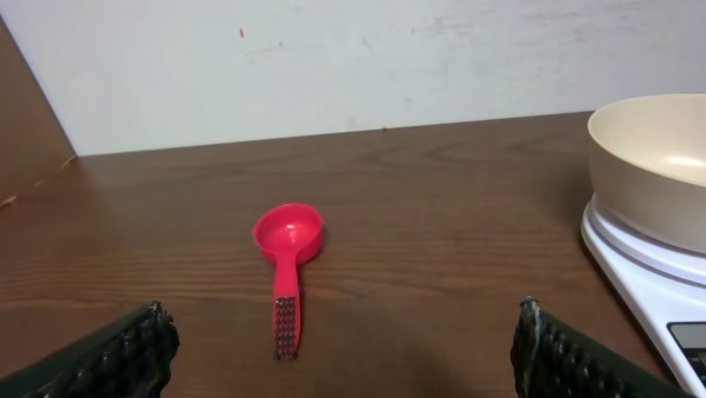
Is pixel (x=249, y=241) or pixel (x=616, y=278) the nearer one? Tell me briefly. The closer one is pixel (x=616, y=278).
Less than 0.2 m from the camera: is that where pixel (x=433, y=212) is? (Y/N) N
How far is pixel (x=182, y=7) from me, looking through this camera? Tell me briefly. 0.524 m.
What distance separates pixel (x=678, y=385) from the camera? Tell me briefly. The camera is 0.228 m from pixel (x=678, y=385).
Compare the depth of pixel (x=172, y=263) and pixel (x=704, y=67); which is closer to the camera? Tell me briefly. The closer one is pixel (x=172, y=263).
